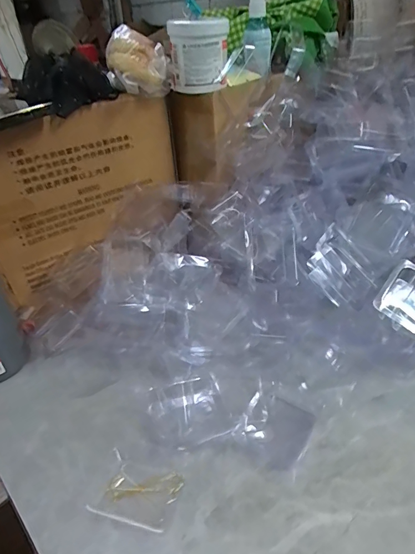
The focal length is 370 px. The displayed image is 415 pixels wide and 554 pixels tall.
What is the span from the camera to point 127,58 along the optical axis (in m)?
0.47

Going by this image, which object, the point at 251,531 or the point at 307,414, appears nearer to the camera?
the point at 251,531

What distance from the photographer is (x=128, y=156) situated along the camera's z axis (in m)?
0.53

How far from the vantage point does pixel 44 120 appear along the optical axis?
1.425ft

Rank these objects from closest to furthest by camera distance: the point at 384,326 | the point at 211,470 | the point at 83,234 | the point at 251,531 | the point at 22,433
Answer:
1. the point at 251,531
2. the point at 211,470
3. the point at 22,433
4. the point at 384,326
5. the point at 83,234

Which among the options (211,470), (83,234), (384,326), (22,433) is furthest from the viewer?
(83,234)

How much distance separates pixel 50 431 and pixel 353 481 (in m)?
0.31

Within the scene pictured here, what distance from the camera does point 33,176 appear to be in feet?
1.54

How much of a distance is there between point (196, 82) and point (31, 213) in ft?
0.91

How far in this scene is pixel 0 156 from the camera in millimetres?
436

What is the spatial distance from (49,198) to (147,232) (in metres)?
0.14

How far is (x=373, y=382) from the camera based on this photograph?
0.43 metres

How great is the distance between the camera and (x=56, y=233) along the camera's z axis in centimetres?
52.0

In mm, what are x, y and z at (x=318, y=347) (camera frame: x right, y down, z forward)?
(139, 88, 471)

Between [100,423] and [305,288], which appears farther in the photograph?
[305,288]

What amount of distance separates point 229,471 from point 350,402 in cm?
15.4

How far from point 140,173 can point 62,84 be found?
0.492ft

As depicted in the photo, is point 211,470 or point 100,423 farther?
point 100,423

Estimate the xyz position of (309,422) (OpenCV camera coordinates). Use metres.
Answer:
(0.107, 0.152, 0.392)

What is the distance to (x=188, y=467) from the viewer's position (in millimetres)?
361

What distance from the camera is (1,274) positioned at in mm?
527

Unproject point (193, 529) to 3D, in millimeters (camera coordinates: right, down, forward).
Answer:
(-11, 214, 317)

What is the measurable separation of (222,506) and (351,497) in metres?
0.12
